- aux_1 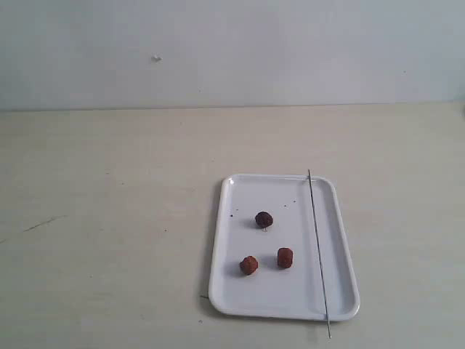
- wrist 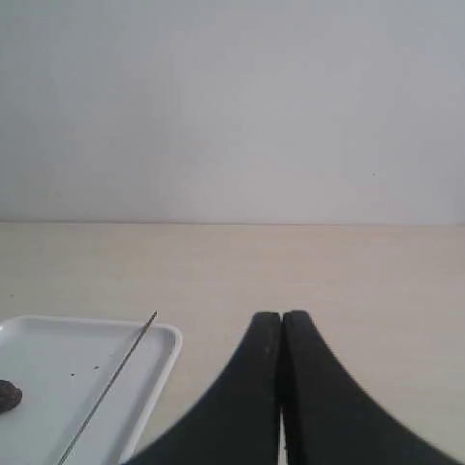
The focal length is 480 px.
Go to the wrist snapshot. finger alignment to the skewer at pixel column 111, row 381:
5.4 in to the left; 7.9 in down.
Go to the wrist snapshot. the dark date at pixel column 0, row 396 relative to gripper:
8.3 in to the left; 7.3 in down; 7.8 in forward.
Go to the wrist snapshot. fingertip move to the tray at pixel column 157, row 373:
4.0 in to the left; 7.8 in down; 9.4 in forward.
